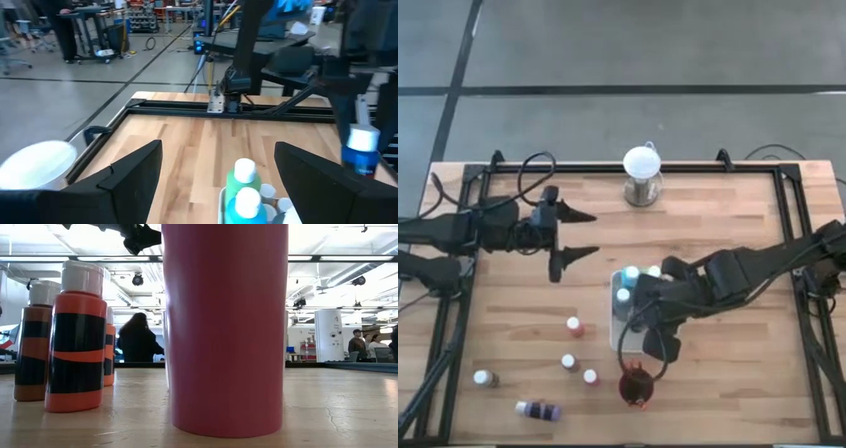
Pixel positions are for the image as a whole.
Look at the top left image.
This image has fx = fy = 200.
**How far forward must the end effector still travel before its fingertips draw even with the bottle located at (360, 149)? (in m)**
0.081

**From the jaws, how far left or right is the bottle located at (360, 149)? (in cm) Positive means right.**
15.2

